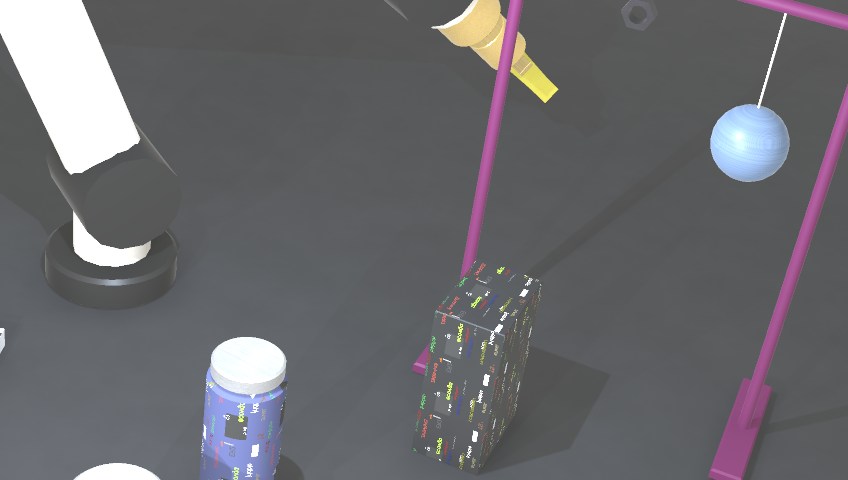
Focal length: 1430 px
Q1. Determine the distance from the nut seen at (635, 21) to the box seen at (475, 365).
1. 0.3 meters
2. 0.7 meters
A1. 1

Q2. What's the depth of the spot at pixel (465, 466) in this frame?
1. 1.3 meters
2. 0.8 meters
3. 2.1 meters
A2. 1

Q3. From this vantage point, how far off is the jar seen at (243, 411)?
1. 0.7 meters
2. 1.1 meters
A3. 2

Q4. From the camera, how far is the spot at pixel (749, 333)?
1. 1.5 meters
2. 3.7 meters
3. 2.4 meters
A4. 1

Q5. camera to the box seen at (475, 365) distance pls
1. 1.2 meters
2. 2.3 meters
A5. 1

